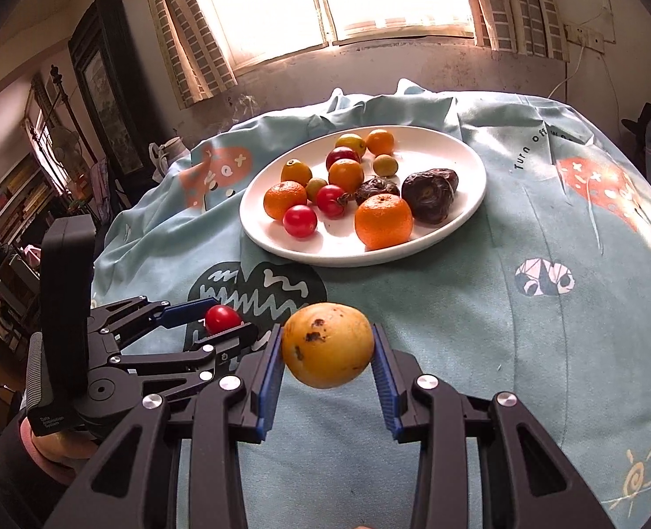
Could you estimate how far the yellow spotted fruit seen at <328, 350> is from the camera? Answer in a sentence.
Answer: The z-distance from the camera to the yellow spotted fruit seen at <328, 350> is 99 mm.
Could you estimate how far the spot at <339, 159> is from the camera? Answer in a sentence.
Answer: The z-distance from the camera to the spot at <339, 159> is 287 mm.
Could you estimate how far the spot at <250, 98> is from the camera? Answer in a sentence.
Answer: The z-distance from the camera to the spot at <250, 98> is 977 mm.
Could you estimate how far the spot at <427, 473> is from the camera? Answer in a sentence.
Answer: The z-distance from the camera to the spot at <427, 473> is 45 mm.
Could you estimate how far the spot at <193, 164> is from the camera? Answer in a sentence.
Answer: The z-distance from the camera to the spot at <193, 164> is 449 mm.
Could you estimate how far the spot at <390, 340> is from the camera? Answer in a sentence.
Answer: The z-distance from the camera to the spot at <390, 340> is 163 mm.
